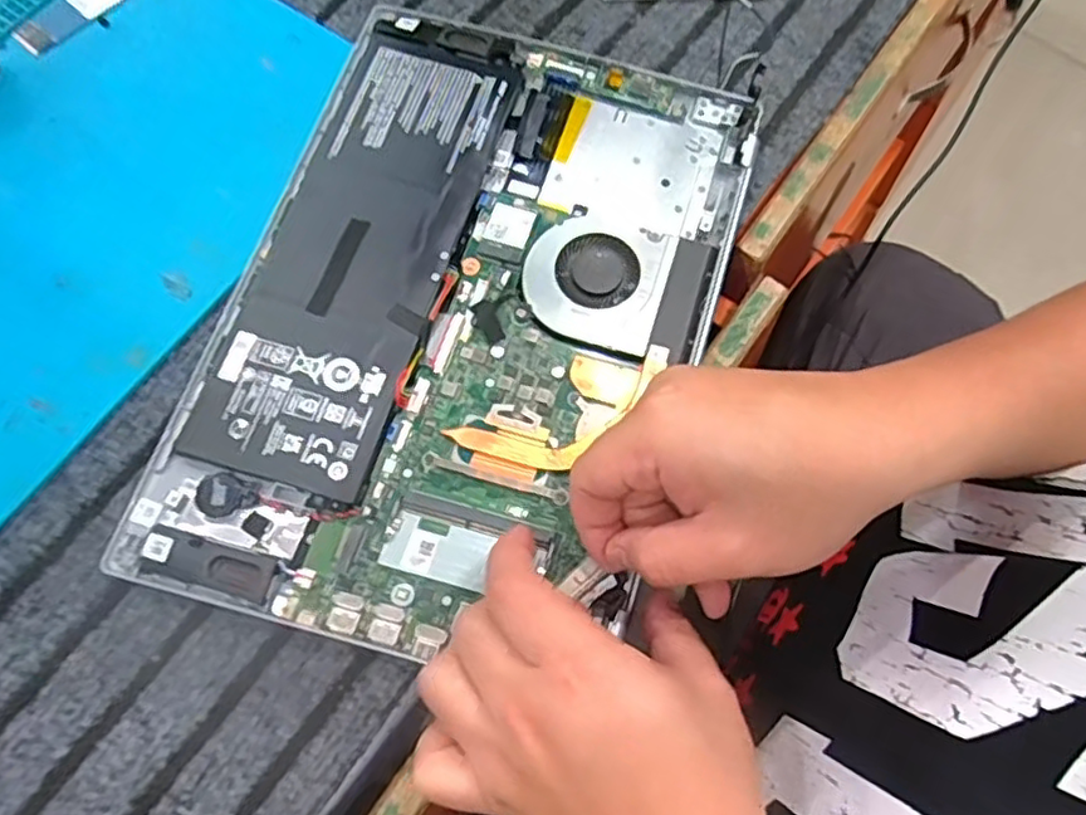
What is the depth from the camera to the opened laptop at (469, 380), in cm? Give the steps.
Opposite edges: (598, 57), (311, 633)
Real span across the line of sight ~ 30.5 cm
Span in the image = sqrt((598 - 311)**2 + (633 - 57)**2) = 644 px
Focal length ~ 760 px
Distance = focal length * real span / span in the image = 760 * 30.5 / 644 = 36.0 cm
